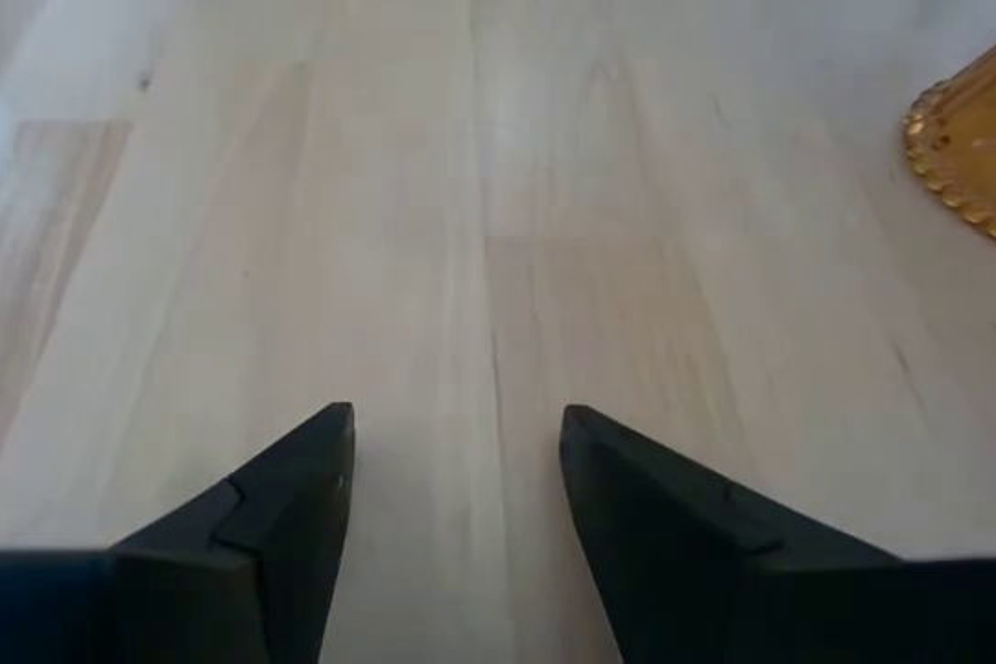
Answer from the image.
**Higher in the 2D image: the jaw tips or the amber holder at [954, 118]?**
In the 2D image, the amber holder at [954, 118] appears higher than the jaw tips.

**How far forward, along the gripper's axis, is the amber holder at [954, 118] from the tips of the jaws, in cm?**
Moving straight along its axis, the tool tip reaches the level of the amber holder at [954, 118] after 5.8 cm.

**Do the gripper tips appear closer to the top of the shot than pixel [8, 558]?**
Yes.

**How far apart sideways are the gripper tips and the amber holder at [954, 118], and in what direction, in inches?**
For the fingers to line up with the amber holder at [954, 118], the hand should shift 4.8 in to the right.

